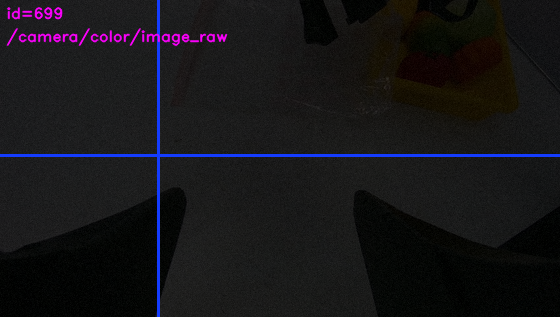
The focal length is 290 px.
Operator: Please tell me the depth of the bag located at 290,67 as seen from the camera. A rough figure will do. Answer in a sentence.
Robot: Seen from the camera, the bag located at 290,67 lies at a depth of 50 cm.
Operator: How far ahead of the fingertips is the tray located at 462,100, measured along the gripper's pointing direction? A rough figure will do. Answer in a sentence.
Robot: The remaining forward travel before the fingers are even with the tray located at 462,100 is 28 cm.
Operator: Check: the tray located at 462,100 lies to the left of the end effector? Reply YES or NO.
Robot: NO
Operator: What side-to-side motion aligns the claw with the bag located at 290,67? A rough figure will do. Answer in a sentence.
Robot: The off-center distance of the bag located at 290,67 from the gripper centerline is 2 cm right.
